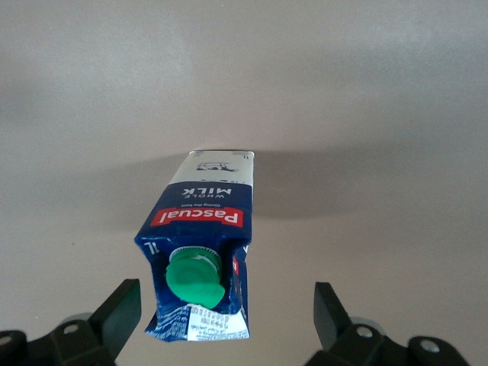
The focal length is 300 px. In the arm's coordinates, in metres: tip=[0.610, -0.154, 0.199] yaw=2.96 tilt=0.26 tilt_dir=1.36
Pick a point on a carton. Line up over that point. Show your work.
Carton: pixel (200, 229)
Where the gripper would land: (228, 296)
Error right in the image ≈ -0.015 m
Error up in the image ≈ 0.035 m
Image right, in the arm's axes = (cos(yaw), sin(yaw)) = (cos(2.96), sin(2.96)) = (-0.984, 0.181)
Image up, in the arm's axes = (-sin(yaw), cos(yaw)) = (-0.181, -0.984)
Move = error right × image right + error up × image up = -0.015 × (-0.984, 0.181) + 0.035 × (-0.181, -0.984) = (0.008, -0.037) m
New position = tip + move = (0.610, -0.154) + (0.008, -0.037) = (0.618, -0.191) m
Distance to move = √(0.008² + (-0.037)²) = 0.038 m
Already lined up (within 0.02 m)? 0.038 ≥ 0.02, so no
